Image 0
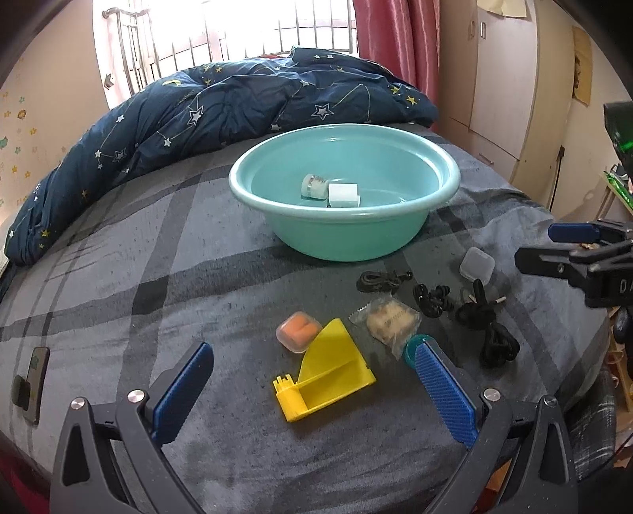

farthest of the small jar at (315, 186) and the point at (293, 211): the small jar at (315, 186)
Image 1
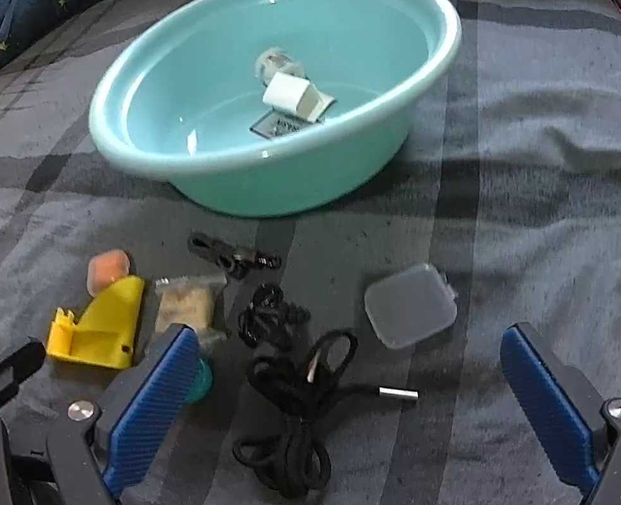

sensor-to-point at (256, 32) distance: 33.5 cm
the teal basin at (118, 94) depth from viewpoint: 26.0 cm
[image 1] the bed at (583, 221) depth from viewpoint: 20.9 cm
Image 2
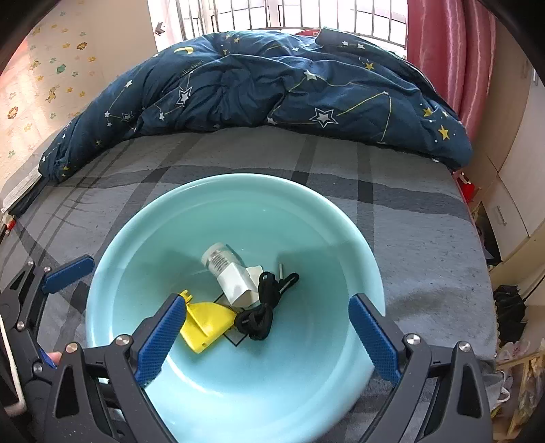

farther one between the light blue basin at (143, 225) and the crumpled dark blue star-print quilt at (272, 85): the crumpled dark blue star-print quilt
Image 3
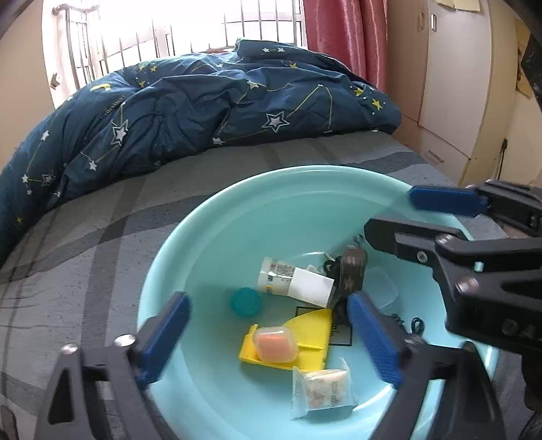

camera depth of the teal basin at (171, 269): 15.3 cm
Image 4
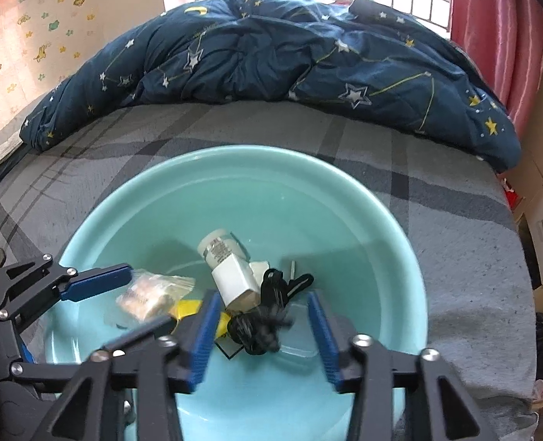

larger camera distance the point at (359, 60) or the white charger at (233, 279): the point at (359, 60)
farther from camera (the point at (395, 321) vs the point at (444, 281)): the point at (444, 281)
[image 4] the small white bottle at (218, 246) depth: 21.6 cm
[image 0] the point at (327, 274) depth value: 25.9 cm
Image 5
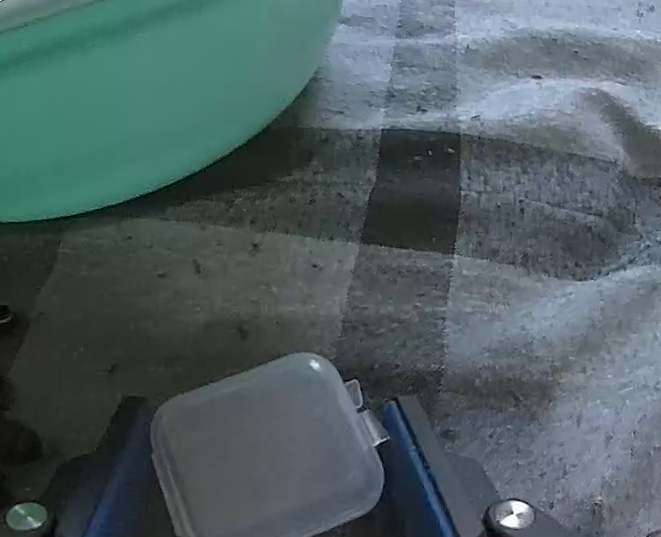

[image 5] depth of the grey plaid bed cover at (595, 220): 16.7 cm
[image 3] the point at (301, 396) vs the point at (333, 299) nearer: the point at (301, 396)
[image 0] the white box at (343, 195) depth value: 31.3 cm
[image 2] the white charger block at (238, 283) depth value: 21.3 cm
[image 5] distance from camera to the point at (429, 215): 16.5 cm
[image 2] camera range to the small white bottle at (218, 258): 23.6 cm
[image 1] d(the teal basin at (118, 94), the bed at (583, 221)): 34.8 cm
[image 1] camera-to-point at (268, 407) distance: 20.1 cm
